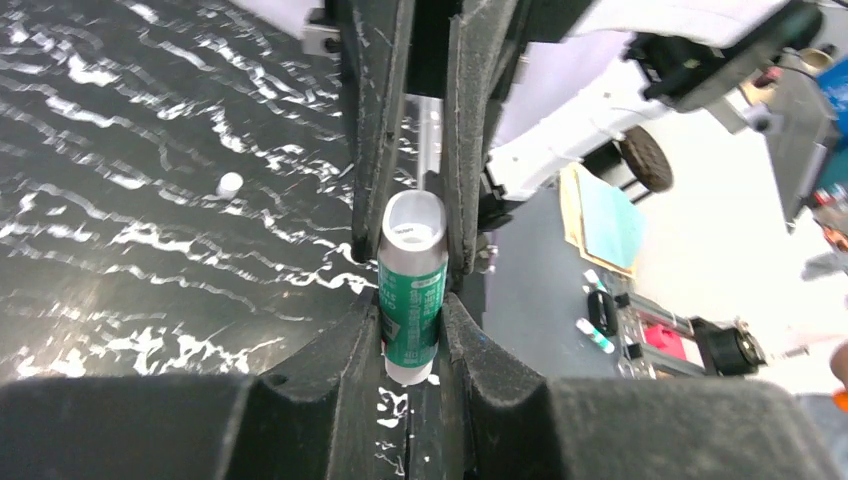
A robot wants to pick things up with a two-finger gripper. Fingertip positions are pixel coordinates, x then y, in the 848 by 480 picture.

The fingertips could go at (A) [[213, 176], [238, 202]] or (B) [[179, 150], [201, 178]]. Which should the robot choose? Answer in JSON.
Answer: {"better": "A", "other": "misses"}

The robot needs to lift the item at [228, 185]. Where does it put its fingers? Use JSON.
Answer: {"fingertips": [[218, 173], [241, 201]]}

